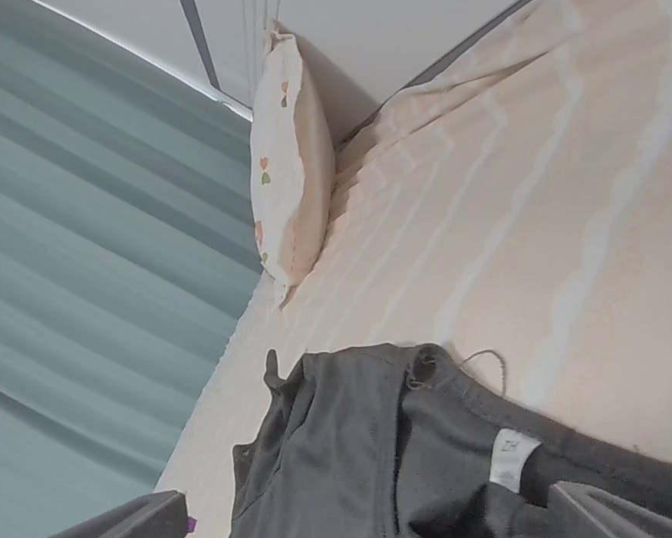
> Find the distance between pixel (321, 374) and the camera. Report lengths in metres.
0.28
> Length of the straight line joining pixel (173, 136) and pixel (477, 186), in metres?
1.53
> Tell me the distance between pixel (74, 351) and pixel (68, 188). Report lengths in metres.
0.67
> What's the range from the camera to pixel (57, 327), in metres?
1.47
